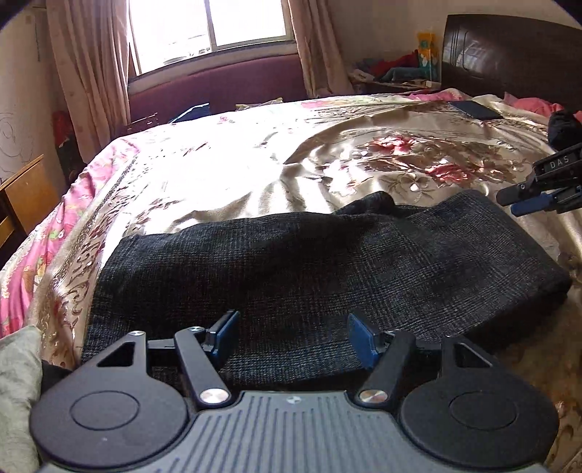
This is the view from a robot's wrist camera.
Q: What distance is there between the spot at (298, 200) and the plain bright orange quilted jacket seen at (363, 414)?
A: I can't answer that: there isn't a plain bright orange quilted jacket in the photo.
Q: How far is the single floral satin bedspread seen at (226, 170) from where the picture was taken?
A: 0.46 metres
